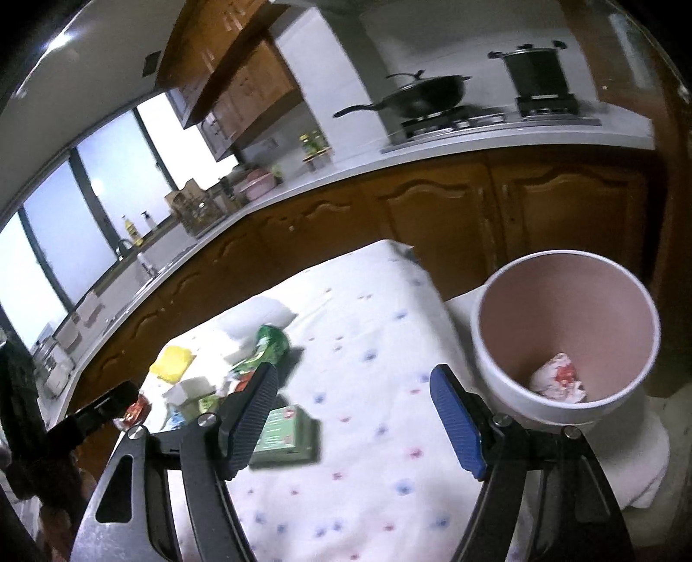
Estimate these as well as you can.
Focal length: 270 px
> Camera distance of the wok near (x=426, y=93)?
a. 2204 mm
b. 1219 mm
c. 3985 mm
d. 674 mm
d. 674 mm
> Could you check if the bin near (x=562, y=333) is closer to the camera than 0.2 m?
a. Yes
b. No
b. No
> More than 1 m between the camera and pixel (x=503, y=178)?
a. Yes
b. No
b. No
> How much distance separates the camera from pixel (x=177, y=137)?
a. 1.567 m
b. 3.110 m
a. 1.567 m
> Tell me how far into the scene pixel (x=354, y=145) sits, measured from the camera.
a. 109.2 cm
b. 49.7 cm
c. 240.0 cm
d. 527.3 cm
a. 109.2 cm
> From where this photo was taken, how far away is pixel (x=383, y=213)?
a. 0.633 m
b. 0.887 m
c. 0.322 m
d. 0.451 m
b. 0.887 m
